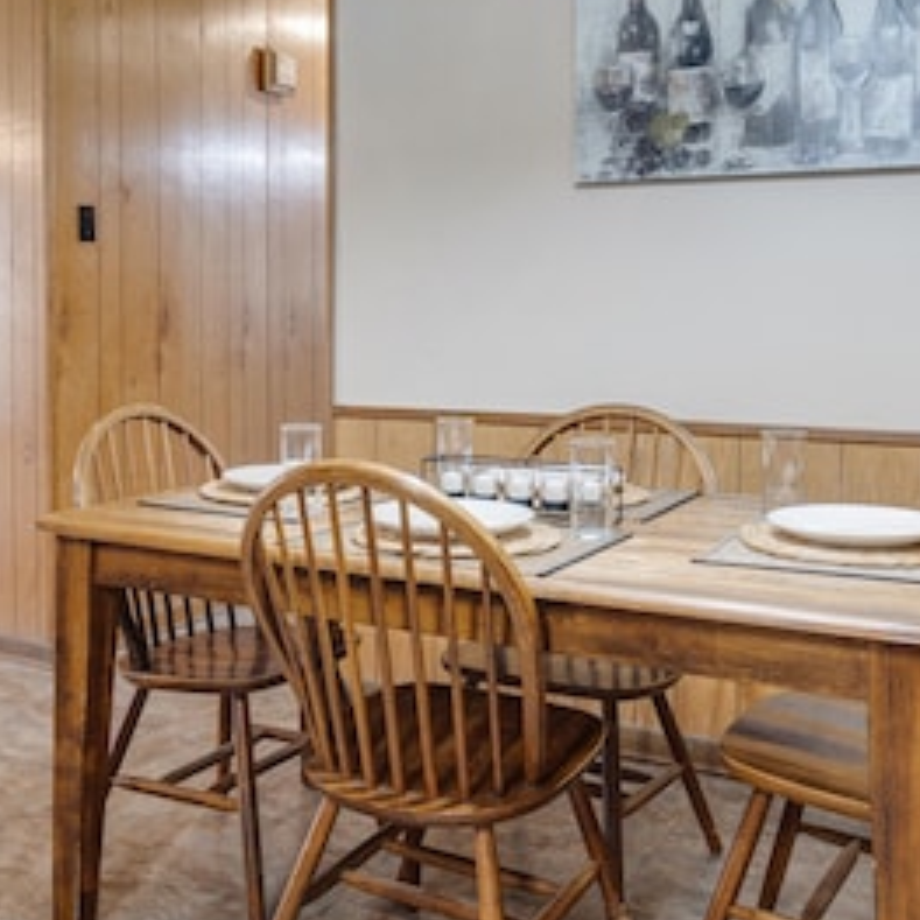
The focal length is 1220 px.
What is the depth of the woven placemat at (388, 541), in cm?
175.1
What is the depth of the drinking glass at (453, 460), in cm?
216.6
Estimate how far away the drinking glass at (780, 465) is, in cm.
193.5
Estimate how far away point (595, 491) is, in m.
1.88
